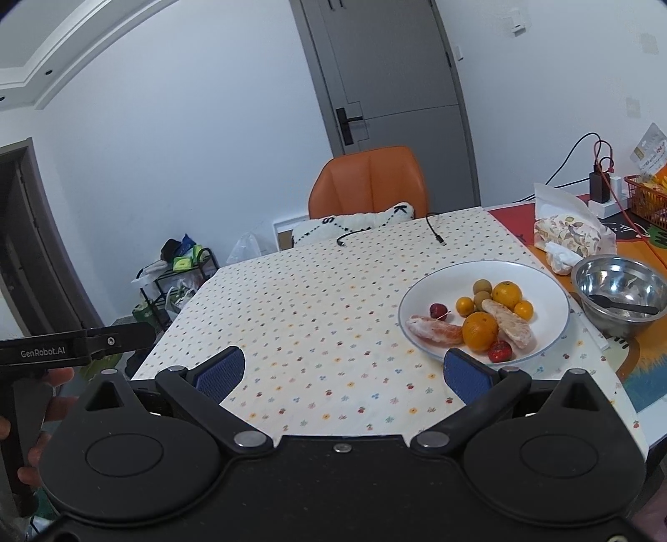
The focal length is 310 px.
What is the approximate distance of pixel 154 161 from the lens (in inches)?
70.10

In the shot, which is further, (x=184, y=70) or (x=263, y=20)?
(x=184, y=70)

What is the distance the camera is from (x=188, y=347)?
481 mm

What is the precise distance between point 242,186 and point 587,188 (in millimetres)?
1861

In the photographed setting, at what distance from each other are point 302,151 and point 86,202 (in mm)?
1881

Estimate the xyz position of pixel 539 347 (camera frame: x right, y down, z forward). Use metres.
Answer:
(0.200, 0.074, 0.266)

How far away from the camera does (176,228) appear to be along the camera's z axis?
199.9 cm

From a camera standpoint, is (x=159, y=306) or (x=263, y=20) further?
(x=159, y=306)

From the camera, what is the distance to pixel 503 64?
3.303 feet

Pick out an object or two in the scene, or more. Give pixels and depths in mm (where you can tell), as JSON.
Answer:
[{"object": "red basket", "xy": [646, 200]}, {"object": "dotted tablecloth", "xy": [317, 317], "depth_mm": 469}, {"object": "white plate", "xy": [438, 284], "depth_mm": 411}, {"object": "orange chair", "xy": [369, 179], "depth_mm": 1138}, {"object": "tissue pack", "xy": [567, 236], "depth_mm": 394}, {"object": "steel bowl", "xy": [621, 292]}]

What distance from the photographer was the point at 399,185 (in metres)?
1.060

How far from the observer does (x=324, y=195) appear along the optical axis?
3.842ft

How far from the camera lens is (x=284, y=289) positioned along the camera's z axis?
1.916ft

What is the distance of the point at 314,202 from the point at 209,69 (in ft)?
4.327

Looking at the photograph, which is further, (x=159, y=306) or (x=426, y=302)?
(x=159, y=306)

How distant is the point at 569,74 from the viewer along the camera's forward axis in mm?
638

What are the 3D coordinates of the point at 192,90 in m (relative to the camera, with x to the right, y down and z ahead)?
(-0.975, -1.197, 1.585)

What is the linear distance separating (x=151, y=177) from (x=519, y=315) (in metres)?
2.300
